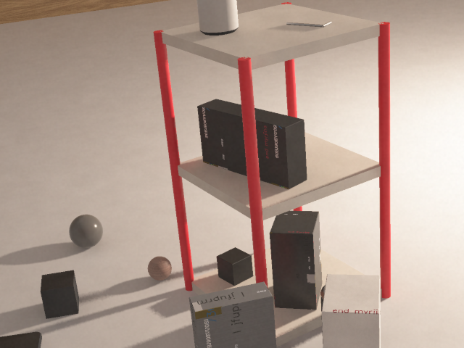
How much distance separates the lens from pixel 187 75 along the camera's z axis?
240.5 centimetres

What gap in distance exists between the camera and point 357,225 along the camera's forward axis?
4.652 feet

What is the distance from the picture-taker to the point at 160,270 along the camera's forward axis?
4.181ft

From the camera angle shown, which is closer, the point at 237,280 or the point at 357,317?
the point at 357,317

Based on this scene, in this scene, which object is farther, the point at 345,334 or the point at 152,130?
the point at 152,130

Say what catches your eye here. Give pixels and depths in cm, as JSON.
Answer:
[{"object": "box", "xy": [296, 259], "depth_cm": 112.4}]

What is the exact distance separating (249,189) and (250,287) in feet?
0.410

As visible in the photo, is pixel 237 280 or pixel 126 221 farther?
pixel 126 221

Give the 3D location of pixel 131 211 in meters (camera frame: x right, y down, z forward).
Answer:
(-0.199, 0.074, 1.550)

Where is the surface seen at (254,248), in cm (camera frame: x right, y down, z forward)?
(2.9, 9.7, 102.5)

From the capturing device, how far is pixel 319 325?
44.81 inches

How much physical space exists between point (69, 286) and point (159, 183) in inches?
19.37

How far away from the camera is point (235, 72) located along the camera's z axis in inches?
94.10

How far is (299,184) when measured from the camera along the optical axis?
1.075m

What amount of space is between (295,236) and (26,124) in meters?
1.205

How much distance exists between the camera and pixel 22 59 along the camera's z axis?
2.775 meters

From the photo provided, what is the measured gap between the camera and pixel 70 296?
121.1 cm

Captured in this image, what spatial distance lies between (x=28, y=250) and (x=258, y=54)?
0.698 metres
